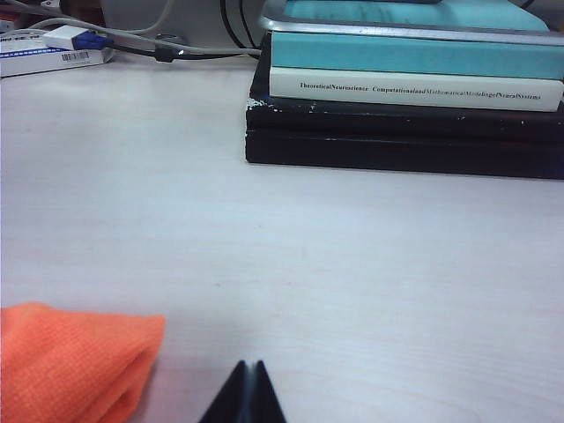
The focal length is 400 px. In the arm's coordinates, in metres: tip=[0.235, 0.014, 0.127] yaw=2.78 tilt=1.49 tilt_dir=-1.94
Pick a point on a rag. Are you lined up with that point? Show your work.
Rag: at (71, 361)
Going straight down, the gripper lands: below the image
Offset right in the image ≈ -0.077 m
Offset up in the image ≈ 0.038 m
Image right, in the arm's axes = (cos(yaw), sin(yaw)) = (cos(2.78), sin(2.78)) = (-0.935, 0.354)
Image up, in the arm's axes = (-sin(yaw), cos(yaw)) = (-0.354, -0.935)
Move = offset right × image right + offset up × image up = -0.077 × (-0.935, 0.354) + 0.038 × (-0.354, -0.935) = (0.059, -0.063) m
Goal = tip + move = (0.235, 0.014) + (0.059, -0.063) = (0.294, -0.049) m
Distance to move = √(0.059² + (-0.063)²) = 0.086 m
Lined up (within 0.02 m)? 0.086 ≥ 0.02, so no
